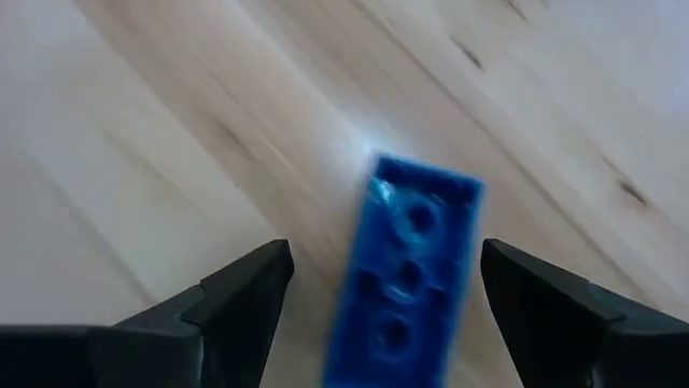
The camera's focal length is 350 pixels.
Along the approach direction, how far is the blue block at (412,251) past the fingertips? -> 0.7 centimeters
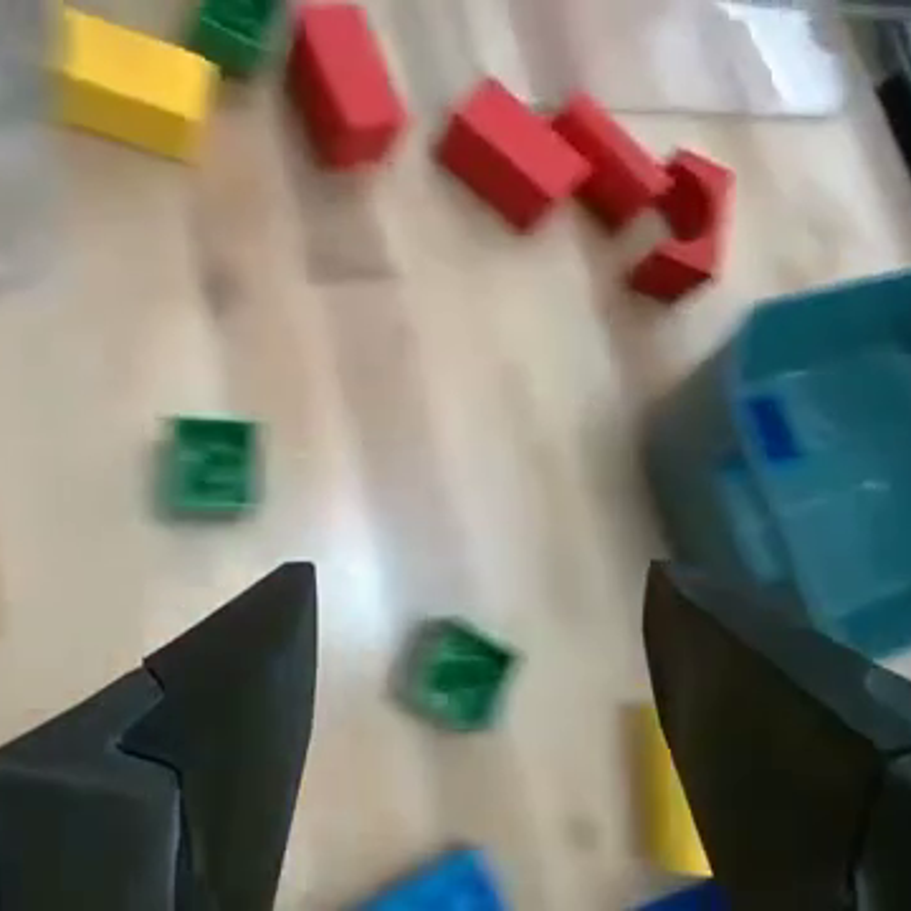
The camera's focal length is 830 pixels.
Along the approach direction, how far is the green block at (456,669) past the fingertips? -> 15.7 centimeters
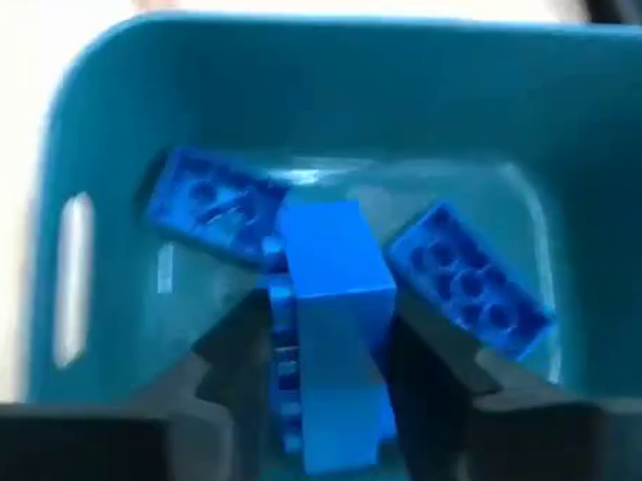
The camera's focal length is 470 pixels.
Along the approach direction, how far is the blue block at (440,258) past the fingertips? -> 6.7 centimeters
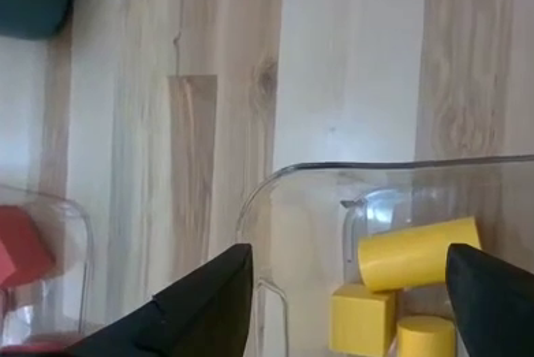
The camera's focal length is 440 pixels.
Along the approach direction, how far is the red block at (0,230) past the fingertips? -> 19.8 centimeters
